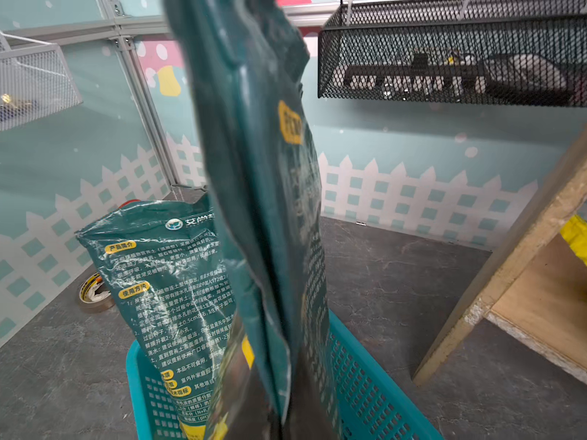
distance from camera to the tape roll at (94, 293) - 19.6 in
camera proximity the spot at pixel (529, 156) vs the spot at pixel (525, 24) - The spot at pixel (525, 24)
est. distance the shorter green bag at (168, 286) to the spot at pixel (427, 23) - 18.8 in
